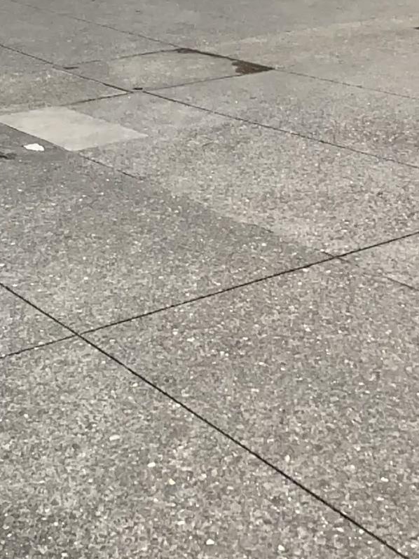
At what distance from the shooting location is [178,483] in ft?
9.09

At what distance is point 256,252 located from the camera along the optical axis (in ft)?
13.9

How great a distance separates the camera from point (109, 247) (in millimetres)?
4333

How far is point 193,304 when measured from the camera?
12.5 ft

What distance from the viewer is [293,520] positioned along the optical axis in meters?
2.61

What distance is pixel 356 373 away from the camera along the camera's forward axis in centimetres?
329
